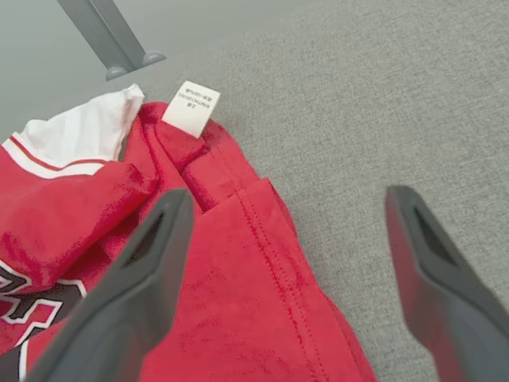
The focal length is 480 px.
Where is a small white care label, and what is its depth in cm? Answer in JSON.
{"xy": [188, 111], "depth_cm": 30.3}
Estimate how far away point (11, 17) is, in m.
0.710
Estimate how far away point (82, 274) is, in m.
0.266
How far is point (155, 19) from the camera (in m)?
0.728
